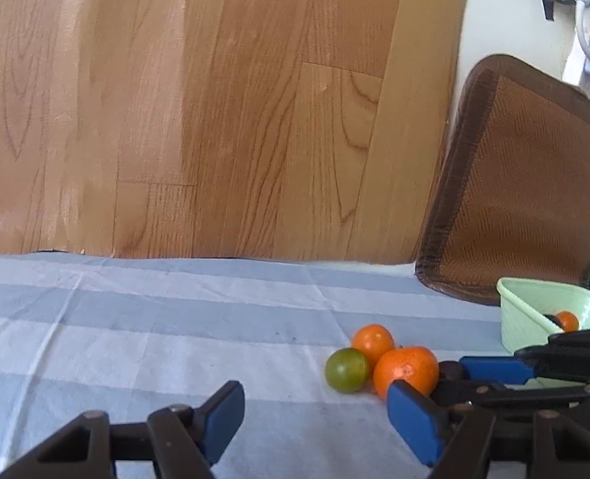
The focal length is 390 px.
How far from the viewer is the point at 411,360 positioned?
0.206m

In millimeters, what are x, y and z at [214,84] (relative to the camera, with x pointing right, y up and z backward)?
(-82, 159, -368)

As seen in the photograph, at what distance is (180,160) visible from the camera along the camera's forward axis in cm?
38.6

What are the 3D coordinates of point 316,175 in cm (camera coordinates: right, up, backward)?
(2.3, 7.0, -42.3)

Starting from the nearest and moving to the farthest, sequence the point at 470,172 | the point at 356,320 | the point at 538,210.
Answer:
the point at 356,320, the point at 470,172, the point at 538,210

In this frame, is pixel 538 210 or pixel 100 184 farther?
pixel 538 210

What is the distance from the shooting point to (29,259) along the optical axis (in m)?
0.335

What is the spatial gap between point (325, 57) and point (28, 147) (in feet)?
1.085

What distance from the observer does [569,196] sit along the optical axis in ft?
1.561

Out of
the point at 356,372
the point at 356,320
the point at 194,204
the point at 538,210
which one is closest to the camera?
the point at 356,372

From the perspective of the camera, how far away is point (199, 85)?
1.199ft

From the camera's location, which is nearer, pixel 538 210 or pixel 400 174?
pixel 400 174

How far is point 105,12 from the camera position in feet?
1.041

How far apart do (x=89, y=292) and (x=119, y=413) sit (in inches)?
5.97

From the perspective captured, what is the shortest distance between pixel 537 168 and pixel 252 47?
387 millimetres

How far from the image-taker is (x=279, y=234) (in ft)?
1.435

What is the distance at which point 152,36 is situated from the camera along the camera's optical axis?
339 mm

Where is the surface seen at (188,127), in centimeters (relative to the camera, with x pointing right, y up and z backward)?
(-10.9, 11.6, -37.8)

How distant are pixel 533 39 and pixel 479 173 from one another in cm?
22.0

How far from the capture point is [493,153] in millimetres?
429

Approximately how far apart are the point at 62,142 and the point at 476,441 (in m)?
0.432

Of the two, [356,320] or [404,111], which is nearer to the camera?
[356,320]

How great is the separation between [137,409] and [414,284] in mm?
348
